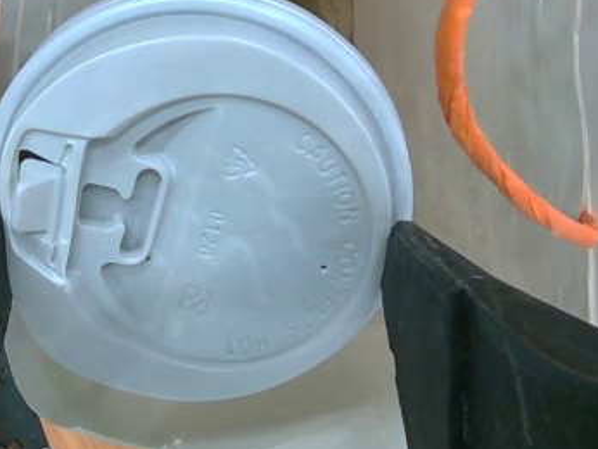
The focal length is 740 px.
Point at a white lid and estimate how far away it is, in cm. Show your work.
Location: (194, 168)
Endpoints: (10, 251), (397, 124)
Span in pixels = √((397 − 10)² + (251 − 124)²) = 407 px
Real span ≈ 7.7 cm
Distance from the camera = focal length × real span ÷ span in pixels = 740 × 7.7 ÷ 407 = 14.0 cm
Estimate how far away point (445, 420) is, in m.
0.102
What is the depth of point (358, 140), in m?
0.137
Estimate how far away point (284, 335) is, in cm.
14.6
